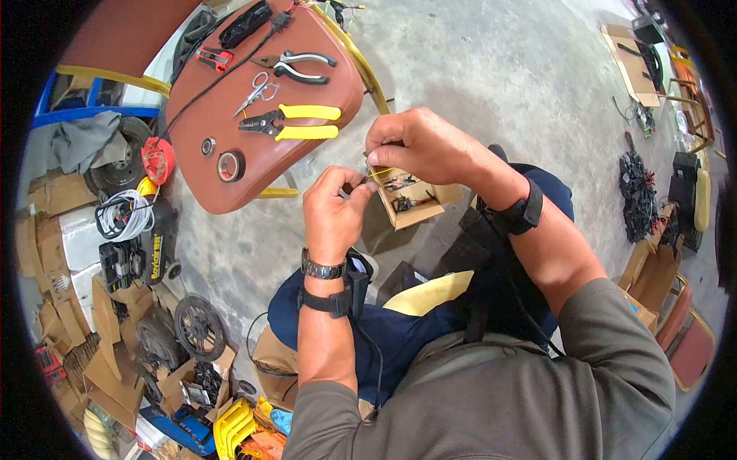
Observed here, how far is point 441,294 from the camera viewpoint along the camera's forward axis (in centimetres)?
53.5

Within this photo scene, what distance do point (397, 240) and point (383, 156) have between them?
0.568m

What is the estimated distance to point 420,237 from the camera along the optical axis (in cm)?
78.8

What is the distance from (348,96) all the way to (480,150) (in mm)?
197

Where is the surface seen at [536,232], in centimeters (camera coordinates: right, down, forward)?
(18.2, -0.1, 22.1)

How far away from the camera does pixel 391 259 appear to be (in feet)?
2.739

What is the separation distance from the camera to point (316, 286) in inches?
11.75

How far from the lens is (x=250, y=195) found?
1.244ft

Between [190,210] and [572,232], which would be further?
[190,210]

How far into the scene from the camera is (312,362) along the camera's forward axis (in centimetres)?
30.1

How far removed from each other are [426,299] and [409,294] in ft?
0.154

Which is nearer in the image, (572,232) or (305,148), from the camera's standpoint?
(572,232)

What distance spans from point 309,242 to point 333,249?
36 millimetres

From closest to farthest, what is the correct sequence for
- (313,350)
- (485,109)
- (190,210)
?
(313,350), (485,109), (190,210)

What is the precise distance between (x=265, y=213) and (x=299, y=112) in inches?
26.49

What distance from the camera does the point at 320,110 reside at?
0.284 meters

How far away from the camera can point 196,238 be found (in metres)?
0.936

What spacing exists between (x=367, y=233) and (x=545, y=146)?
2.417ft

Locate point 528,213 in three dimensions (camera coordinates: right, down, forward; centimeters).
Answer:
(16.3, -2.1, 21.1)

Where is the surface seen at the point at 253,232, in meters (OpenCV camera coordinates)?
(-0.504, -0.006, 0.889)

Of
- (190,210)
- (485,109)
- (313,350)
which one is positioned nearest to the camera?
(313,350)

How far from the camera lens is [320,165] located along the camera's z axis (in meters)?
0.781

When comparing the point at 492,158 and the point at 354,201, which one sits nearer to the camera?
the point at 492,158
